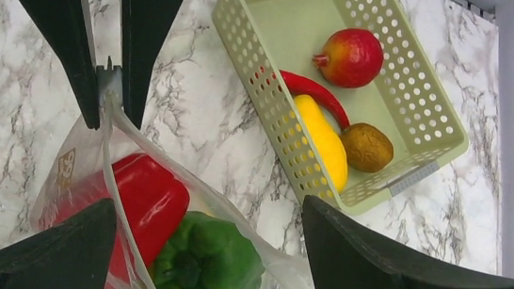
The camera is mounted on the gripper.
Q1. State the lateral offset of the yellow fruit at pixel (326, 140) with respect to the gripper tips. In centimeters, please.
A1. 11.9 centimeters to the right, more or less.

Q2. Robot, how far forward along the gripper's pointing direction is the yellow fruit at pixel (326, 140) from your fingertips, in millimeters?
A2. 189 millimeters forward.

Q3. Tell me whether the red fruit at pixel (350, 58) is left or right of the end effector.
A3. Right.

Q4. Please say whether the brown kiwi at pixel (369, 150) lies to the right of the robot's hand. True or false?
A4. true

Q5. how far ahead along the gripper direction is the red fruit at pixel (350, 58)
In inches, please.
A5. 11.2 inches from the fingertips.

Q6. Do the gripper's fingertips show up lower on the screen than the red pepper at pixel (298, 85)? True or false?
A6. True.

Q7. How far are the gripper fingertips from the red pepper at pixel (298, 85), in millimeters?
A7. About 324 millimeters.

